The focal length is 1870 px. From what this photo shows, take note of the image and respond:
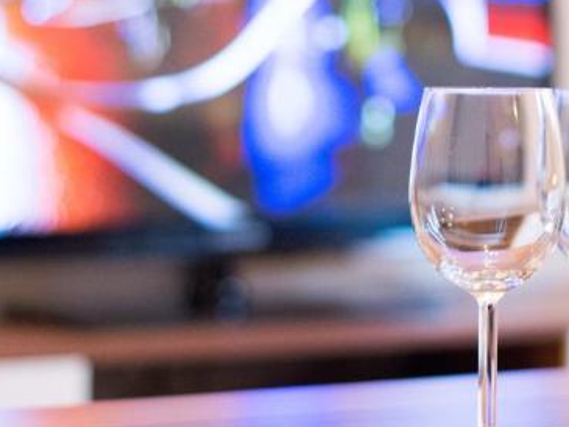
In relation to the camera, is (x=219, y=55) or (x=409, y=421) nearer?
(x=409, y=421)

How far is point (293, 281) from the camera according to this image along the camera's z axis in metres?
3.71

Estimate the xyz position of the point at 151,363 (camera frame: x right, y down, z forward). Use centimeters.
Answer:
(-21, 24, 307)

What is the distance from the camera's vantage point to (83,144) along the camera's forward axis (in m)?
3.26

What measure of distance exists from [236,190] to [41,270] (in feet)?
1.28

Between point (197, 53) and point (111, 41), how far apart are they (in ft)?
0.54

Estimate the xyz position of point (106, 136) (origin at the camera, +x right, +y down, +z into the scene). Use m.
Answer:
(-0.31, -0.14, 3.28)

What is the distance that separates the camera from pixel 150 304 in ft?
11.6

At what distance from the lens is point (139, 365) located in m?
3.08

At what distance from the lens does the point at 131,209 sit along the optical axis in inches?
131

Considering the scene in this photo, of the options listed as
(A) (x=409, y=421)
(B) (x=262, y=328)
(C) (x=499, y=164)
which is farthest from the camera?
(B) (x=262, y=328)

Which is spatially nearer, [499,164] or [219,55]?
[499,164]

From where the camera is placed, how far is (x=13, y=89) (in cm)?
318

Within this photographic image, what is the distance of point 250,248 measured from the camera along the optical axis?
3414 millimetres

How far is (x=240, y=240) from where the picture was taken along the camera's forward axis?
11.2 ft

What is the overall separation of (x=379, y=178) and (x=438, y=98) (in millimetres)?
2416

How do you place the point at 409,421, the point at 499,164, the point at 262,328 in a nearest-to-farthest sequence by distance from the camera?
the point at 499,164 → the point at 409,421 → the point at 262,328

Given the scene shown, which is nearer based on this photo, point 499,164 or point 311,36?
point 499,164

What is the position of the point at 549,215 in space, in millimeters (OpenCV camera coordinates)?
(159, 2, 1120)

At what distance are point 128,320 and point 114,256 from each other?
0.13 meters

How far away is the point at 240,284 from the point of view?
11.7ft

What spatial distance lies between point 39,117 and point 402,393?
1831 mm

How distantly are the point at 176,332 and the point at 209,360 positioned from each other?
10 centimetres
